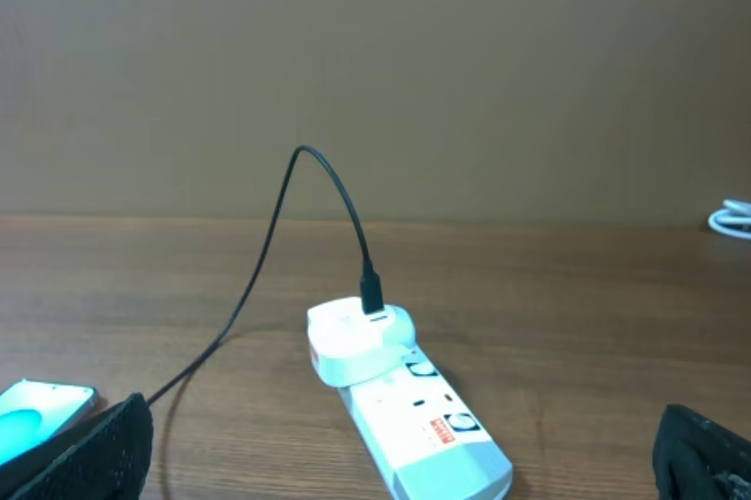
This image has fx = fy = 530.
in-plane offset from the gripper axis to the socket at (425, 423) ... right by 1.2cm, down by 15.9cm
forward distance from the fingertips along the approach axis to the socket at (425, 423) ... 16.6cm
